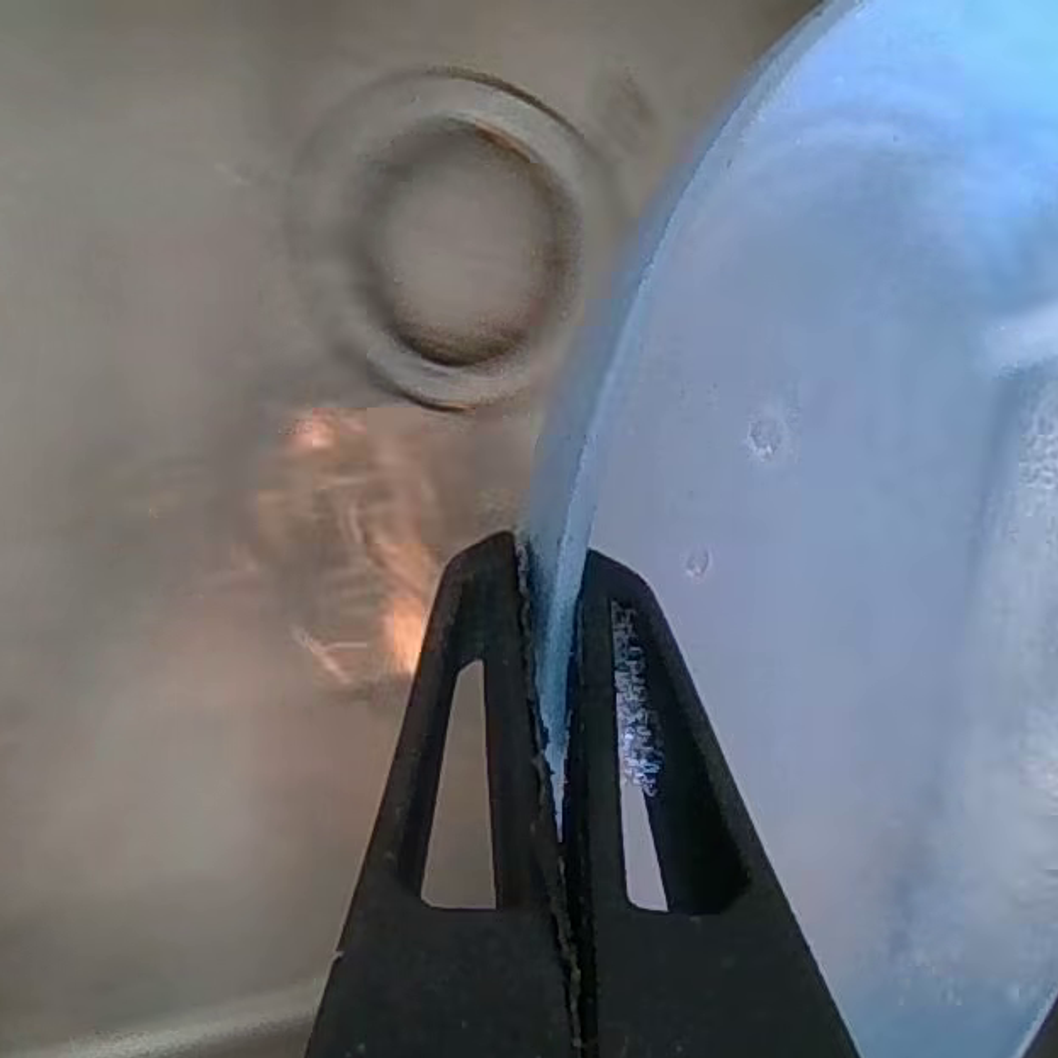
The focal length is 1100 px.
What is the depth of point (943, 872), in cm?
20.2
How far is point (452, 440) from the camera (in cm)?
38.4
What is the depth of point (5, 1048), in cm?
36.4
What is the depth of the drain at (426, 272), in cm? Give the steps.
Actual span ~ 10.8 cm
Endpoints: (384, 380), (502, 83)
Span in pixels = sqrt((502 - 384)**2 + (380 - 83)**2) = 320 px
Depth = focal length * actual span / span in pixels = 1100 * 10.8 / 320 = 37.1 cm
